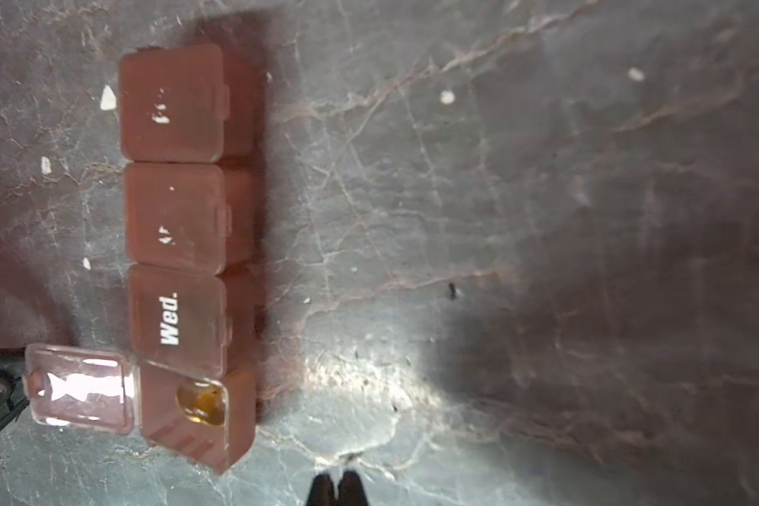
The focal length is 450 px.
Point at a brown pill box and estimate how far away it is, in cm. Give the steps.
Location: (188, 205)
Edge pixels: (187, 269), (190, 164)
Size in the image = √((190 - 187)² + (269 - 164)²) = 105 px
True size ≈ 2.7 cm
Depth = focal length × true size / size in the image = 450 × 2.7 / 105 = 11.6 cm
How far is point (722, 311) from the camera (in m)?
0.090
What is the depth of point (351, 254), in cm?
12.8
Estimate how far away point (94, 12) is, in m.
0.165
